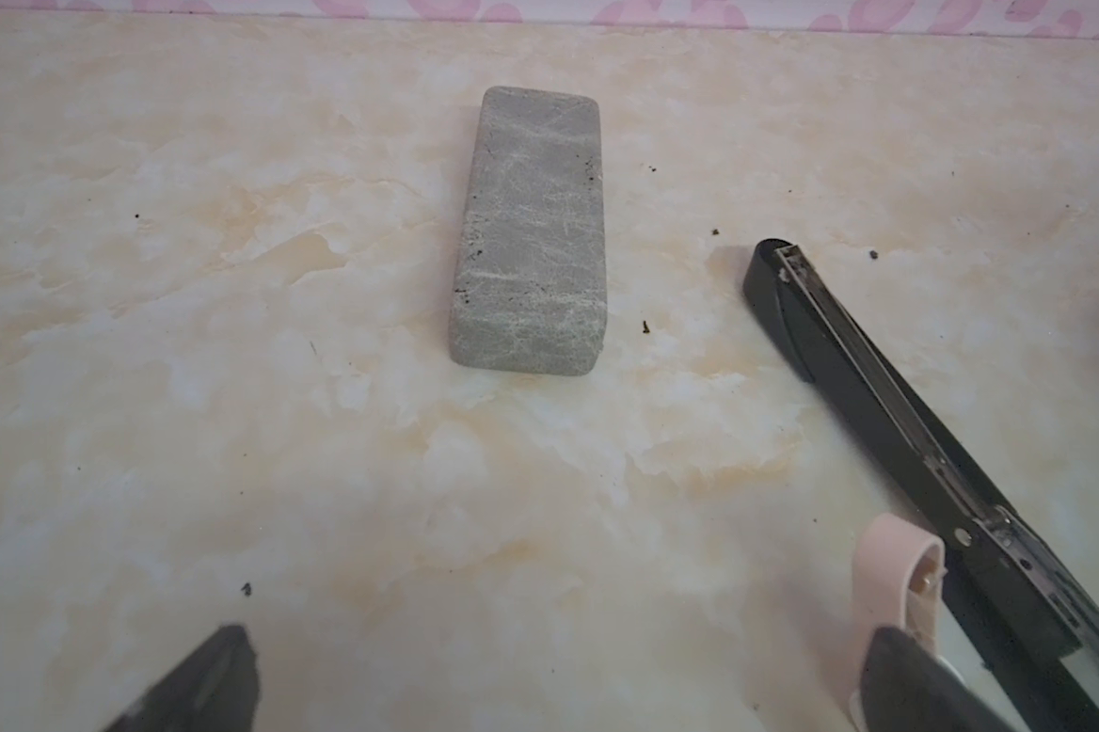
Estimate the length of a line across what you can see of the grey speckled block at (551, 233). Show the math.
Real span ≈ 6.4 cm
Opposite edges: (463, 224), (603, 239)
Apparent span = √((603 − 463)² + (239 − 224)²) = 141 px
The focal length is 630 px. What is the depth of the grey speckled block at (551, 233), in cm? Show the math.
Depth = focal length × real span ÷ apparent span = 630 × 6.4 ÷ 141 = 28.6 cm
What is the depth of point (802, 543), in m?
0.246
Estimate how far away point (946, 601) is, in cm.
23.7
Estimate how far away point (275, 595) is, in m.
0.215
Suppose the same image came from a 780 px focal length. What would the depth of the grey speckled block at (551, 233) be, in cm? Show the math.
Depth = focal length × real span ÷ apparent span = 780 × 6.4 ÷ 141 = 35.4 cm
